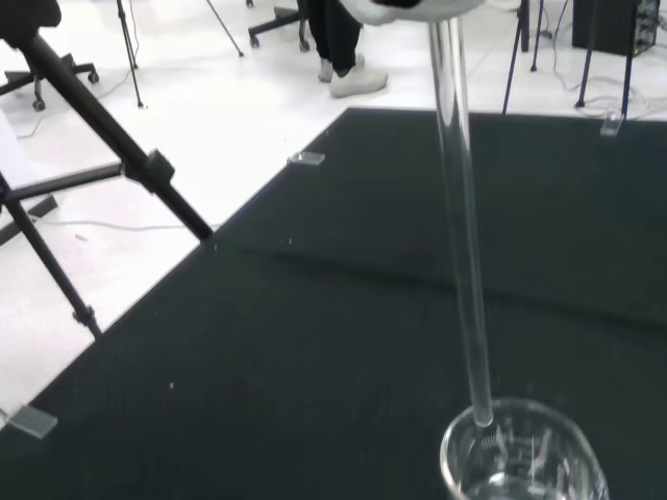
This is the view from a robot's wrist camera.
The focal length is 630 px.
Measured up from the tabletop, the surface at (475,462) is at 0.063m.
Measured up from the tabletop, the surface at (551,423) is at 0.092m.
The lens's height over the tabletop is 0.358m.
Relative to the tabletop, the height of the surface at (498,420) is 0.085m.
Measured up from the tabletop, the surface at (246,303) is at 0.000m.
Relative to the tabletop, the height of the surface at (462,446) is 0.083m.
